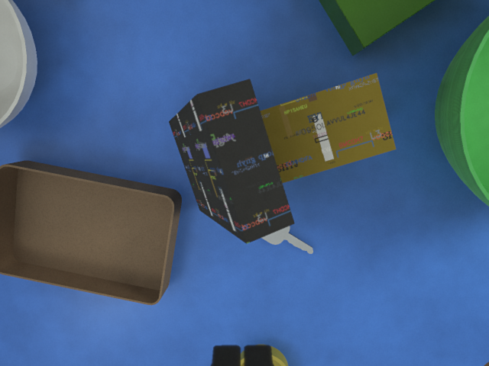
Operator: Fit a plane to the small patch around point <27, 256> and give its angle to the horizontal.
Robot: 0 deg
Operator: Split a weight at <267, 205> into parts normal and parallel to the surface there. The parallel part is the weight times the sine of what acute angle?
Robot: 23 deg
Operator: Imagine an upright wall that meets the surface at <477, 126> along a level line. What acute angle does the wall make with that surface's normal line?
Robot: 0 deg
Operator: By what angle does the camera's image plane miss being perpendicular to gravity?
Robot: 11 deg
